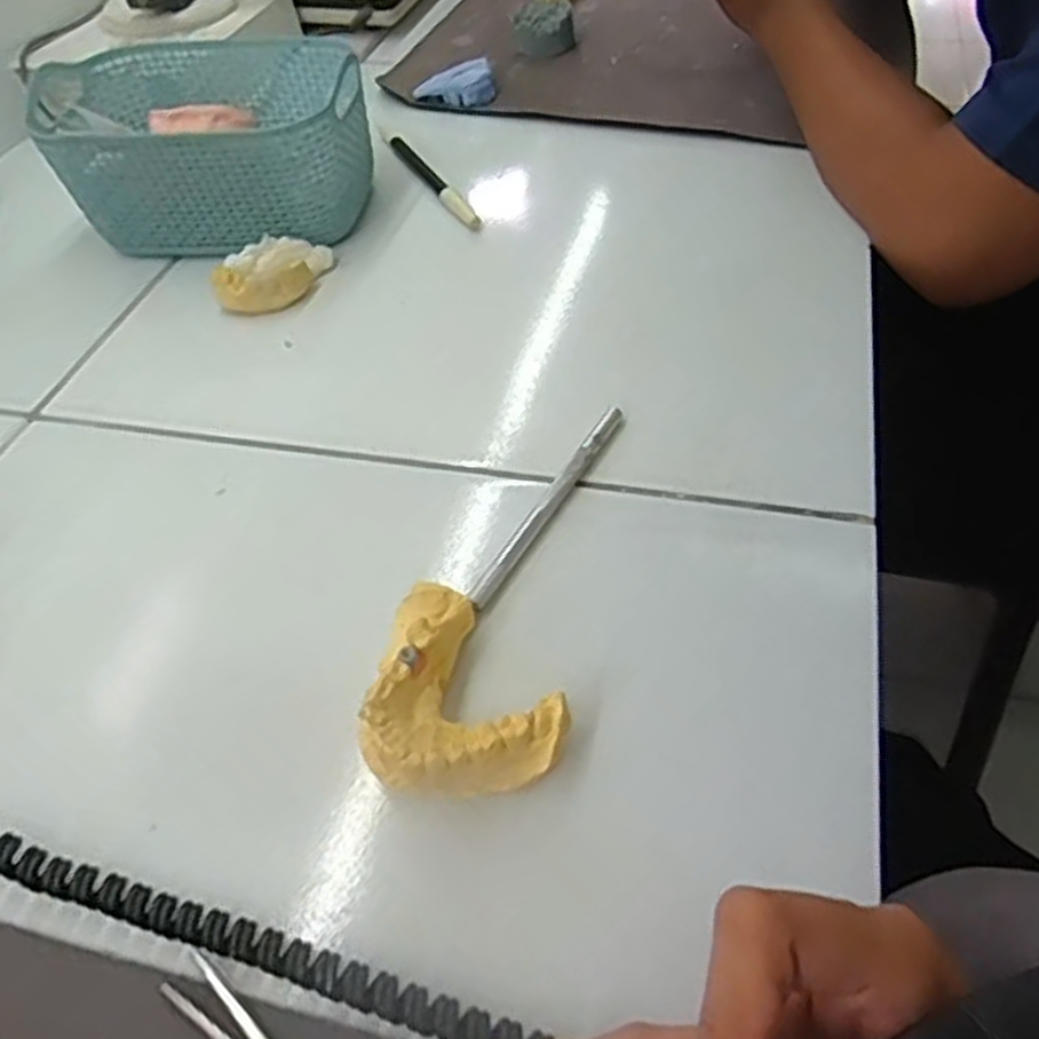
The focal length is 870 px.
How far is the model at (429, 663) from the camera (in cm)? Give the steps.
Edges: (453, 588), (453, 797)
Real size across the view: about 7.1 cm
Size in the image = 797 - 588 = 209 px
Depth = focal length * real size / size in the image = 870 * 7.1 / 209 = 29.6 cm
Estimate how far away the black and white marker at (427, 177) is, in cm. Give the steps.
Edges: (387, 135), (480, 228)
Real size across the view: about 8.5 cm
Size in the image = sqrt((480 - 387)^2 + (228 - 135)^2) = 132 px
Depth = focal length * real size / size in the image = 870 * 8.5 / 132 = 56.0 cm
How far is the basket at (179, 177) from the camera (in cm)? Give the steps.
Edges: (30, 137), (370, 126)
Real size across the view: about 20.2 cm
Size in the image = sqrt((370 - 30)^2 + (137 - 126)^2) = 340 px
Depth = focal length * real size / size in the image = 870 * 20.2 / 340 = 51.7 cm
